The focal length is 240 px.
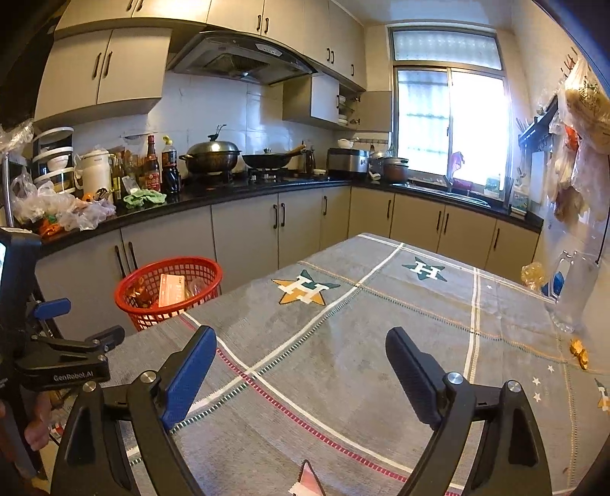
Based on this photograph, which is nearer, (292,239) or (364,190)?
(292,239)

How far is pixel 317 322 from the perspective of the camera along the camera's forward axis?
0.29 m

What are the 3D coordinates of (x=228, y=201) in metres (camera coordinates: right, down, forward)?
(-0.310, -0.268, 0.956)

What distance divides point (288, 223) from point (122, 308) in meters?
1.08

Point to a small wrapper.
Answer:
[578, 352]

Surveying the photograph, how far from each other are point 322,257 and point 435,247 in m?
1.25

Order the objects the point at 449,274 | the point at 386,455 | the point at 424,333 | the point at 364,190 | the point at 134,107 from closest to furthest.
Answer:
1. the point at 386,455
2. the point at 424,333
3. the point at 449,274
4. the point at 134,107
5. the point at 364,190

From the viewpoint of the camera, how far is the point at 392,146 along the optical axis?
73.54 inches

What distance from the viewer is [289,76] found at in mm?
1217

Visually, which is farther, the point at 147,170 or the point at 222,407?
the point at 147,170

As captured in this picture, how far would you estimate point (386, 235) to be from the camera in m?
1.62

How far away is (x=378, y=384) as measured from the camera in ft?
0.67

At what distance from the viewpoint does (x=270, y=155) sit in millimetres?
1274

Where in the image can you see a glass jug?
(575, 289)

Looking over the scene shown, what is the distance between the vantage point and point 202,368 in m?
0.09

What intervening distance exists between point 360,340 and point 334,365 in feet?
0.18

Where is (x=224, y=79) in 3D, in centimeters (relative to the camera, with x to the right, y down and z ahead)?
(-50.5, -122.5, 113.8)

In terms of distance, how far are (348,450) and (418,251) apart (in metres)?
0.51

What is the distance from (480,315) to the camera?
29.7cm
